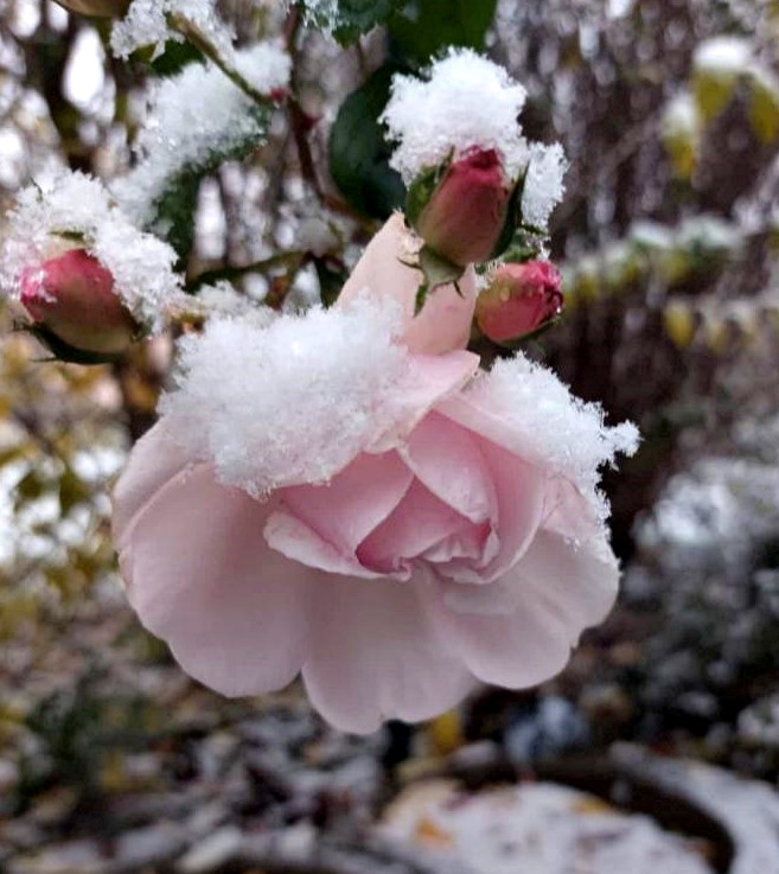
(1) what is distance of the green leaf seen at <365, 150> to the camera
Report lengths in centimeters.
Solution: Approximately 35.6 cm.
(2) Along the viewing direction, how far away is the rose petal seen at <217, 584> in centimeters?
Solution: Approximately 29.5 cm.
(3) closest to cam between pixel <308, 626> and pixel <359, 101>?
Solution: Pixel <308, 626>.
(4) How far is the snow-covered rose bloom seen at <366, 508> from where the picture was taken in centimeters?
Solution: Approximately 27.5 cm.
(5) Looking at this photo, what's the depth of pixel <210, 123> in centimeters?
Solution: Approximately 33.0 cm.
